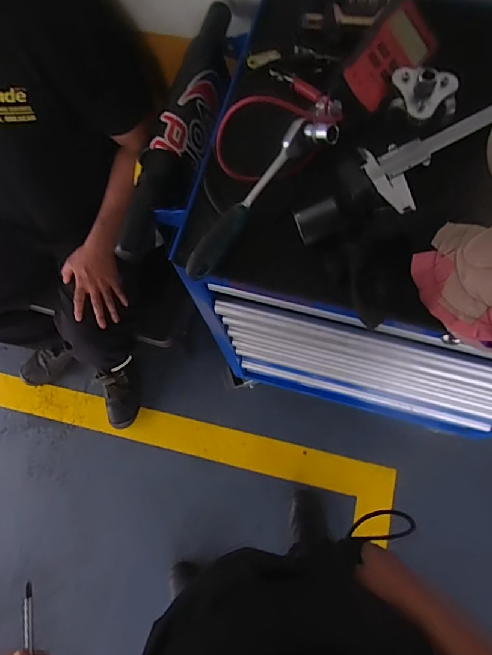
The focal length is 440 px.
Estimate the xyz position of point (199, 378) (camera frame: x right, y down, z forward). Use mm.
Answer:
(-157, 171, 1469)

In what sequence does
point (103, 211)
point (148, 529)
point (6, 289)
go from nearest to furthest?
point (103, 211)
point (6, 289)
point (148, 529)

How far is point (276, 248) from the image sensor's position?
50.0 cm

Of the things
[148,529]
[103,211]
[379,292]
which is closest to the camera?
[379,292]

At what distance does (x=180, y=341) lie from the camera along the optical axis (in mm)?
1397

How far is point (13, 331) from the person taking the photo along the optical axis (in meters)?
1.18

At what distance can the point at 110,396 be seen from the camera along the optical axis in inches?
54.56

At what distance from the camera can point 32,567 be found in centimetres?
127.1

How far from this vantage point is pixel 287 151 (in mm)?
523

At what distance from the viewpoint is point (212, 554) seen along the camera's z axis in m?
1.34

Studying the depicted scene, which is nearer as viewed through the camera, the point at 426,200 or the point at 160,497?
the point at 426,200

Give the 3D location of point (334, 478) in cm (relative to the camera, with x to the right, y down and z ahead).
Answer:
(28.1, 47.8, 137.9)

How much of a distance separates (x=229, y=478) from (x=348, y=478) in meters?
0.38

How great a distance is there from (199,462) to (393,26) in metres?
1.25

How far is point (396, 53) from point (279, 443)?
115.3 centimetres

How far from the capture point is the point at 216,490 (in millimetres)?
1408

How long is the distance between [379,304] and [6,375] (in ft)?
4.69

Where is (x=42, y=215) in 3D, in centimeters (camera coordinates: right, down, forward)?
(-43.1, -23.8, 92.3)

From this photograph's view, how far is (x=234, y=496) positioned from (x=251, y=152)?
3.553 ft

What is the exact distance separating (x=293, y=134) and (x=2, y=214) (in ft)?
2.25

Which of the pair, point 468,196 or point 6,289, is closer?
point 468,196

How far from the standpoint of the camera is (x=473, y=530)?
170.8 centimetres
